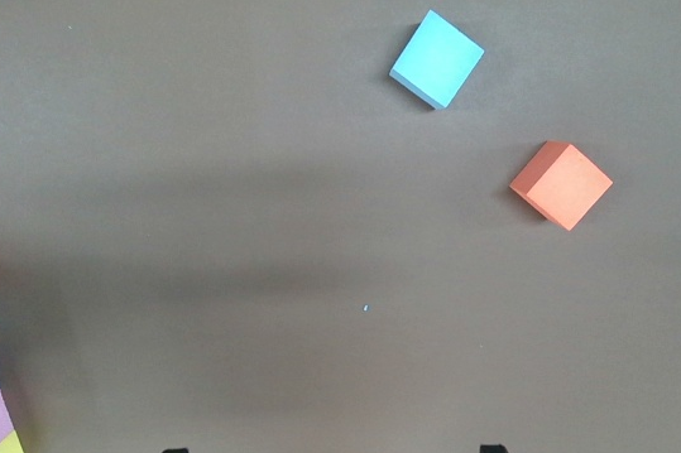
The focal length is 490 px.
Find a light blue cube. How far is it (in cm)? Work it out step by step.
Location: (433, 66)
Opposite edges: (409, 42), (466, 80)
Size in the image = sqrt((466 - 409)^2 + (80 - 42)^2) = 69 px
Real size: about 6.0 cm
Depth = focal length * real size / size in the image = 490 * 6.0 / 69 = 42.6 cm
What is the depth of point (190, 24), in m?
0.473
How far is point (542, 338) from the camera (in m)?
0.582
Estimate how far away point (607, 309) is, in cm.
57.1
